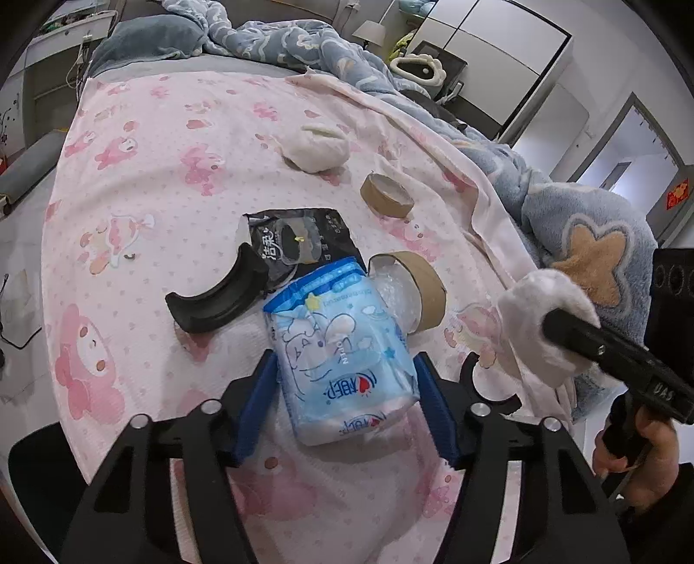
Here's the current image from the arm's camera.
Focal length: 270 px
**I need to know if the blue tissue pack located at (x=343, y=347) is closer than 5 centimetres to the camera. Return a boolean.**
False

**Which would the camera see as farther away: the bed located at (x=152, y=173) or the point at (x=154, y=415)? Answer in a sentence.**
Of the bed located at (x=152, y=173) and the point at (x=154, y=415), the one with the larger depth is the bed located at (x=152, y=173).

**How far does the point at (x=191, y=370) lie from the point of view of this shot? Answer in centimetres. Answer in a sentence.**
The depth of the point at (x=191, y=370) is 10.2 centimetres.

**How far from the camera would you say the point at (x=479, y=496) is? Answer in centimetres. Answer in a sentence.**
The z-distance from the camera to the point at (x=479, y=496) is 4.1 centimetres.

